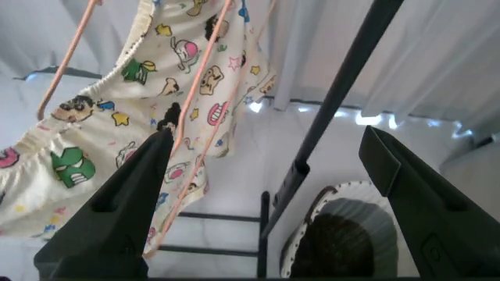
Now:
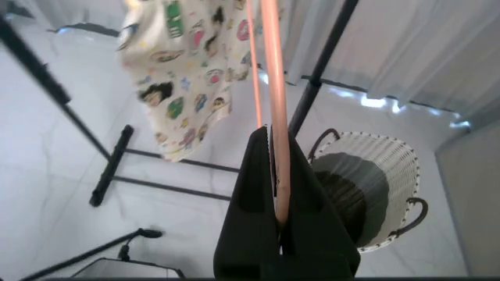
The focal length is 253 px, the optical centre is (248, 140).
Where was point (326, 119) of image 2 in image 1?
[320, 145]
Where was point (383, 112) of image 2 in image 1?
[380, 129]
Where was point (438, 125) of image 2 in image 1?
[440, 137]
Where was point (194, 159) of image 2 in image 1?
[183, 209]
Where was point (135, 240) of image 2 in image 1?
out of view
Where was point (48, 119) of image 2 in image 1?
hidden
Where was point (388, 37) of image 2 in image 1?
[379, 56]
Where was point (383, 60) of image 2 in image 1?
[375, 78]
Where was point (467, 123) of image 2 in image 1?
[470, 132]
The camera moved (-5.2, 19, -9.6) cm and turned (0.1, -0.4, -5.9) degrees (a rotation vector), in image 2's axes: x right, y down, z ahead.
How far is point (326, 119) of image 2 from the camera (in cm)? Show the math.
In image 1: (320, 145)
Lens distortion: small
With the camera's turn undone = (320, 145) rotated by (-0.1, 0.4, 5.9) degrees = (321, 153)
Shift in y = 153 − 119 = 34 px
Pixels from centre = 153 − 140 = 13 px
Depth = (focal length × move down − pixels from centre × move ahead) ÷ shift = (253 × 19 − 13 × (-9.6)) ÷ 34 = (4807 − (-124.8)) ÷ 34 = 4931.8 ÷ 34 = 145.1 cm
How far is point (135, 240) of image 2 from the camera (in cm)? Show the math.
In image 1: out of view, so can't triangulate
Estimated depth ≈ 102.3 cm
